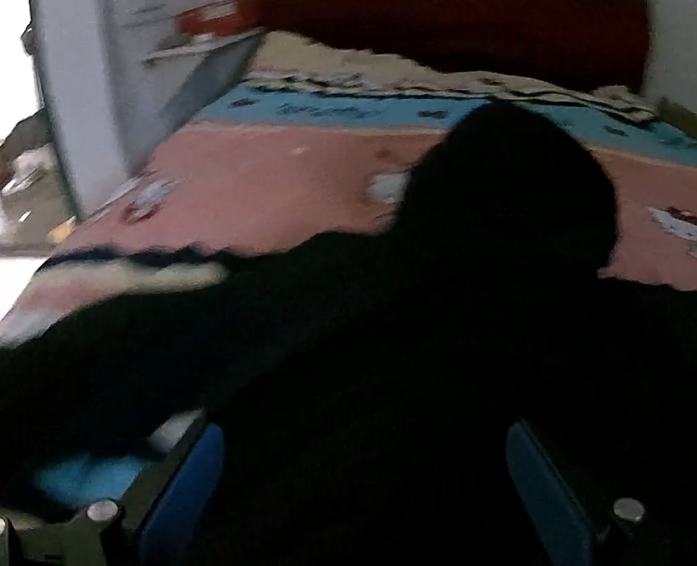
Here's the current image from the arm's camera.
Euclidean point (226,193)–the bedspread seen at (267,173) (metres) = 0.092
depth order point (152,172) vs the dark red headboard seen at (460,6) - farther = dark red headboard seen at (460,6)
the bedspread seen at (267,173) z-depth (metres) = 0.674
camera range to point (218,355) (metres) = 0.297
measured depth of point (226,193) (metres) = 0.612
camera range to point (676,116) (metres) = 1.102
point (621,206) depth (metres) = 0.655
